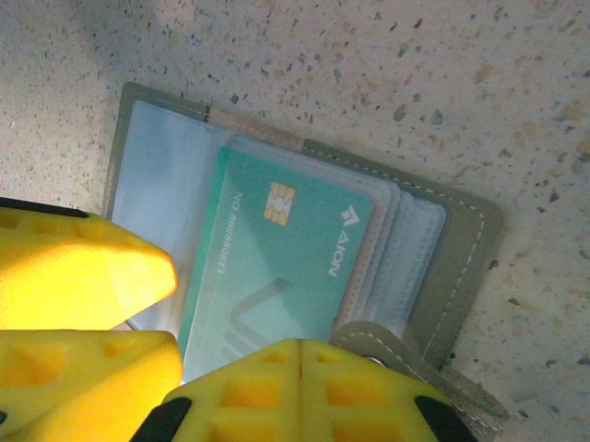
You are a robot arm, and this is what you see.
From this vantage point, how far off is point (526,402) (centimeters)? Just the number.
7.9
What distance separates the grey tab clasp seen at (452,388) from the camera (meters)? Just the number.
0.075
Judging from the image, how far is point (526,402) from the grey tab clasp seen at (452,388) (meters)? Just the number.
0.020
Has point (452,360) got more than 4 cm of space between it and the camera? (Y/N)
Y
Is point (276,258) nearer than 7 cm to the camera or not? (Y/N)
N
